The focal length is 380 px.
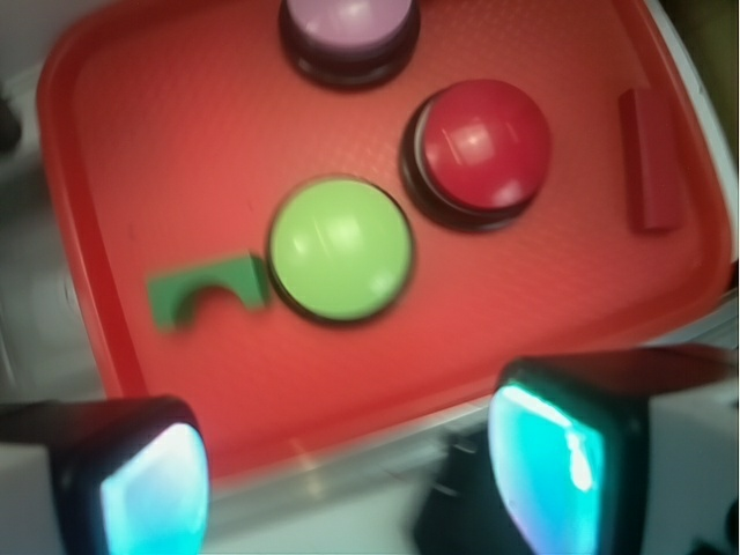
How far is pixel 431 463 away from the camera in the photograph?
225 millimetres

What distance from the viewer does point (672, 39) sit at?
0.254 meters

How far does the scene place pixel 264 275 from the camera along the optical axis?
8.41 inches

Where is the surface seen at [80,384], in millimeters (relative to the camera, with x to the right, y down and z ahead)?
(-171, 64, 230)

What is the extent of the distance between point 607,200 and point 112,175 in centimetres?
31.4

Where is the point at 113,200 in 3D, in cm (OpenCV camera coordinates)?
(-14.8, -5.2, 23.1)

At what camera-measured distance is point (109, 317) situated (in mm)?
219

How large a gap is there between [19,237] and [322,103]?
8.51 inches

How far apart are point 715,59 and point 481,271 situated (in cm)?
26.0

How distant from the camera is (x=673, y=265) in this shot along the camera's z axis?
9.23 inches

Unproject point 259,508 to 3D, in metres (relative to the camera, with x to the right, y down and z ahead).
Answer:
(-0.056, 0.137, 0.226)

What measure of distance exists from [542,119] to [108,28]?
276 mm

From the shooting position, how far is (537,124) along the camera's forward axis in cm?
20.6

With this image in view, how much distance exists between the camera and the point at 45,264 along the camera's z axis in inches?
9.17

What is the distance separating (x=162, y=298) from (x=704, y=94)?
15.80 inches

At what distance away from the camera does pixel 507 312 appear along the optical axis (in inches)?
9.08

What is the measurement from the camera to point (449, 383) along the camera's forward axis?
0.748 ft

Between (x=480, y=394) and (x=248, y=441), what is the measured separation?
0.142m
